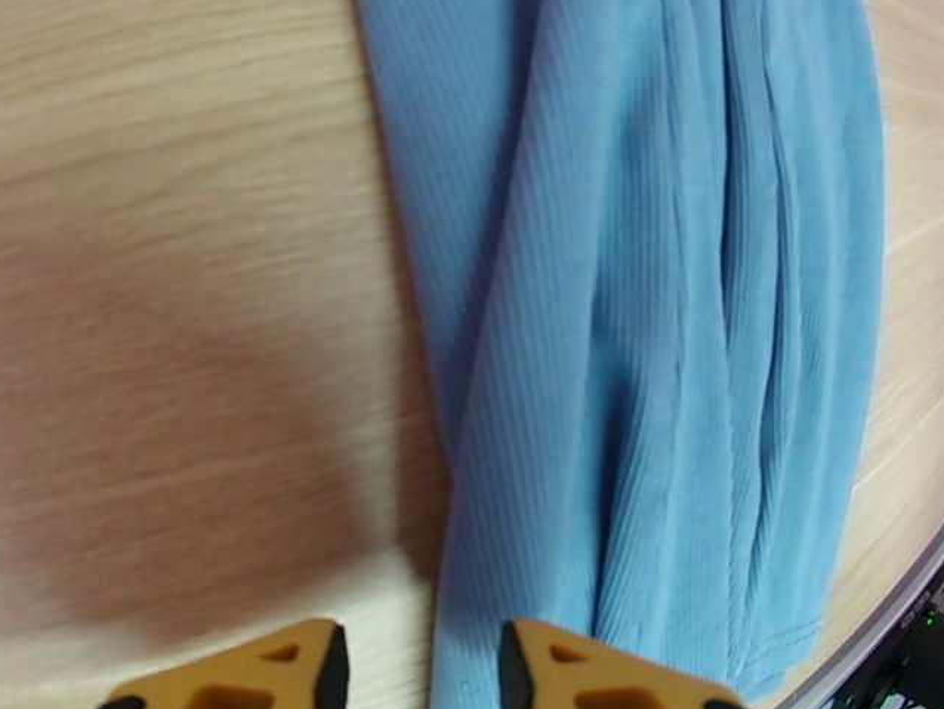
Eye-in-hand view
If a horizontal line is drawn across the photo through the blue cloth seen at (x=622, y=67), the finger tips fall below it.
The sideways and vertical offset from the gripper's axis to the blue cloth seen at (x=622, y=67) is 3.7 cm to the right and 8.2 cm up.
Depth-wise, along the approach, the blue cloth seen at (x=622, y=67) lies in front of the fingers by 5.9 cm.
